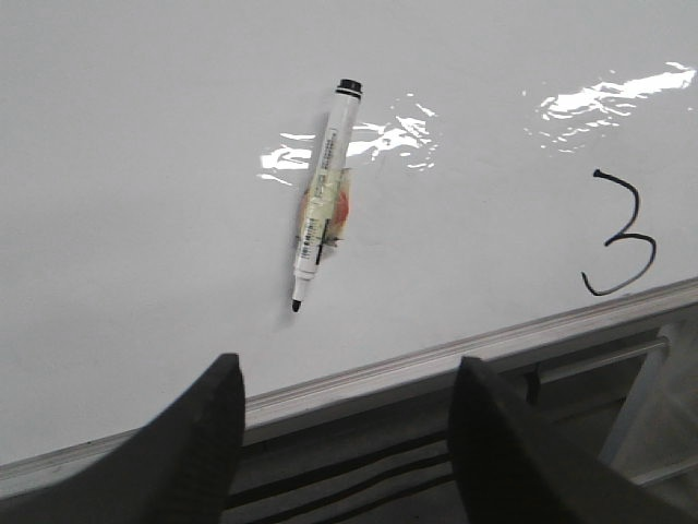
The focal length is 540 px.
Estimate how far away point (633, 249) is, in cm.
38.4
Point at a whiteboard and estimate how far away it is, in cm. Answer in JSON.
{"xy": [164, 122], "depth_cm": 30.7}
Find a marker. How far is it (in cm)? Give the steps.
Pixel: (323, 191)
Edges: (297, 310), (349, 79)
Span in the image = √((349 - 297)² + (310 - 79)²) = 237 px
Physical span ≈ 13.7 cm
Distance = focal length · physical span / span in the image = 540 · 13.7 / 237 = 31.2 cm
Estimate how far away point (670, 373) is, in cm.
54.1
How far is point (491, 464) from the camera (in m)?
0.09
